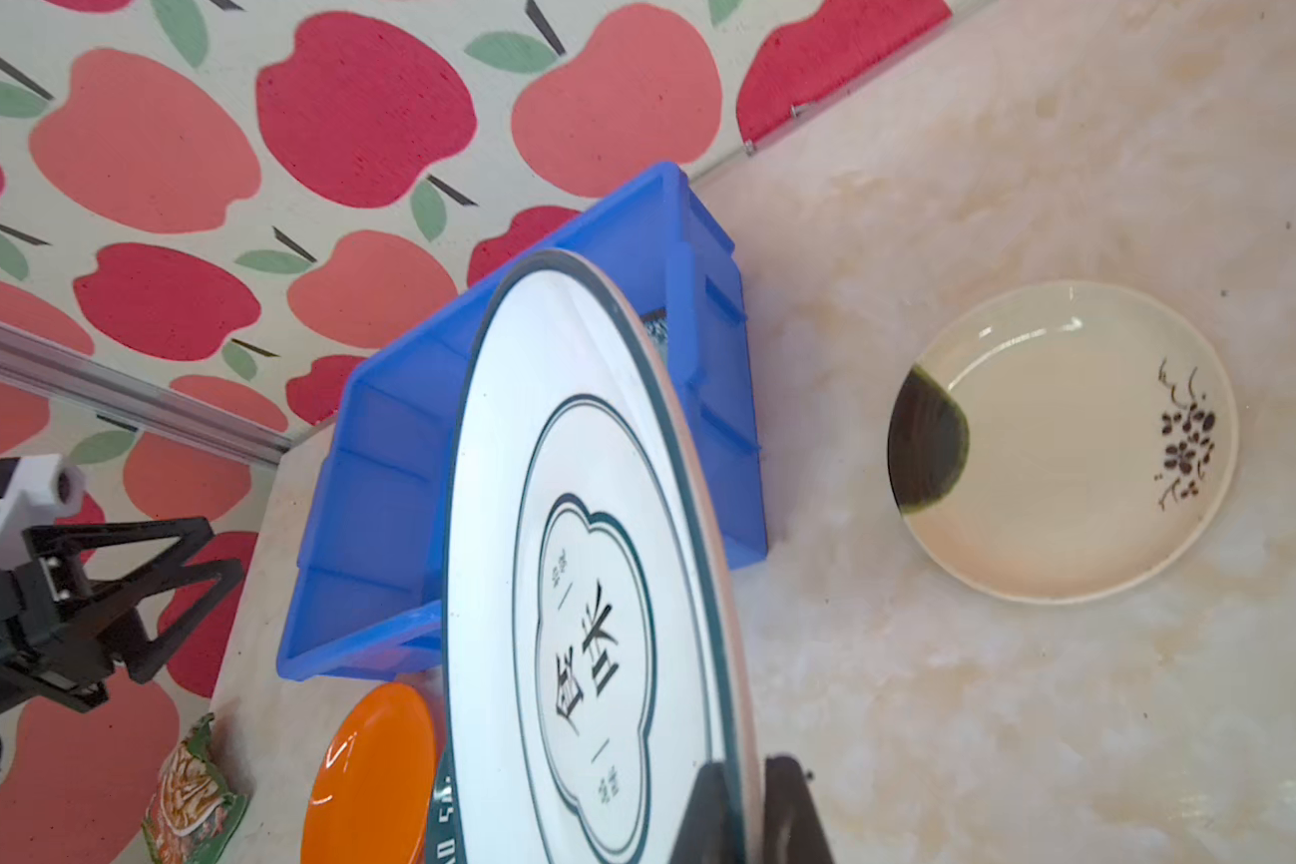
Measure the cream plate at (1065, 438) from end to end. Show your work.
True size: about 14.6 cm
Opposite edges: (1062, 282), (1062, 602)
Size in pixels = 602 - 282 = 320 px
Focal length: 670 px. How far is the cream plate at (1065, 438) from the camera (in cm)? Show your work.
Distance = focal length * true size / size in pixels = 670 * 14.6 / 320 = 30.6 cm
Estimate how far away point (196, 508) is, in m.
0.81
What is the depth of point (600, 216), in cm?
45.6
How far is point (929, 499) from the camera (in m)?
0.34
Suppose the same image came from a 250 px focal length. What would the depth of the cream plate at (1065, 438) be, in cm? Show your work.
Distance = focal length * true size / size in pixels = 250 * 14.6 / 320 = 11.4 cm
